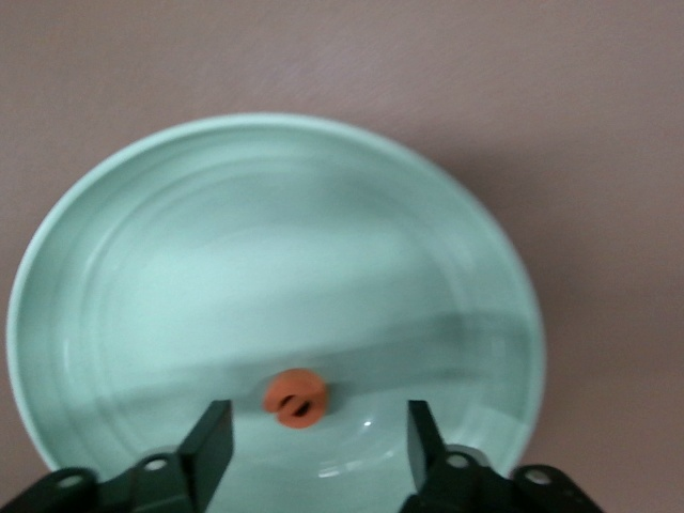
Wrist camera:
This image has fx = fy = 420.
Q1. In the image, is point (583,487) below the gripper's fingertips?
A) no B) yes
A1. B

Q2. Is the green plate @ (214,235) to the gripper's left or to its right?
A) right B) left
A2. B

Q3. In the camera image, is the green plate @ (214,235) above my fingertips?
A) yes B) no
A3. A

